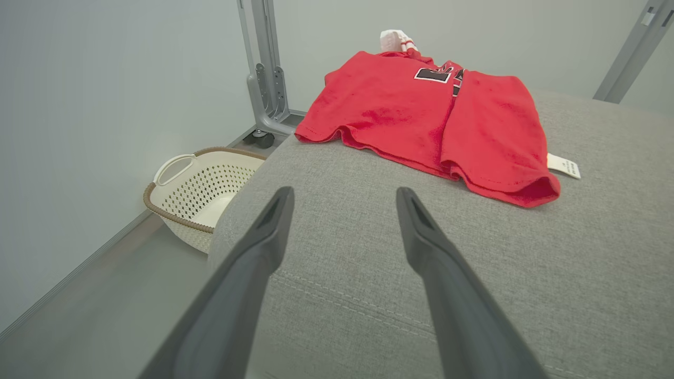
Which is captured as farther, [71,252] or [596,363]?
[71,252]

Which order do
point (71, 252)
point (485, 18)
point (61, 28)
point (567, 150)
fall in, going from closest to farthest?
point (567, 150)
point (61, 28)
point (71, 252)
point (485, 18)

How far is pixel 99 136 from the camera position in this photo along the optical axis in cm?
47.0

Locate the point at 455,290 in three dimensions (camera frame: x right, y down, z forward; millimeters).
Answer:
(30, 28, 64)

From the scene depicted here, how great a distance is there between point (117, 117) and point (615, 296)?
74.0 cm

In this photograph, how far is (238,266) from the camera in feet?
0.228

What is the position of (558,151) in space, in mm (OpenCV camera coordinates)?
(247, -32, 277)

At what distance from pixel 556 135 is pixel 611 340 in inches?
9.11

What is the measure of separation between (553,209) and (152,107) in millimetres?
709

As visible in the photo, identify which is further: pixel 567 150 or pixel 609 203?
pixel 567 150

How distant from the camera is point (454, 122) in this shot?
288mm

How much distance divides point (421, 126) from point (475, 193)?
105 millimetres

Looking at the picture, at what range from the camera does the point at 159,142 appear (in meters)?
0.589

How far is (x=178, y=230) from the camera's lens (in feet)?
1.725

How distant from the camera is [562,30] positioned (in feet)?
1.984

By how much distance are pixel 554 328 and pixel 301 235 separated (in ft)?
0.643

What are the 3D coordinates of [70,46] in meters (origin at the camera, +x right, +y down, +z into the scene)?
(-0.438, -0.222, 0.394)

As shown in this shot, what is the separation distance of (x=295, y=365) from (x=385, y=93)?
31.4 centimetres

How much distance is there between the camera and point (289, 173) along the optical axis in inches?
11.07

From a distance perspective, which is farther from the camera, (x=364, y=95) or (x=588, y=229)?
(x=364, y=95)

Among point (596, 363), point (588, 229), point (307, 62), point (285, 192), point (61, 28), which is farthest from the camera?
point (307, 62)

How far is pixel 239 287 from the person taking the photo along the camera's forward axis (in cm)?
6.5

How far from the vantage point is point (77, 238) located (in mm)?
473
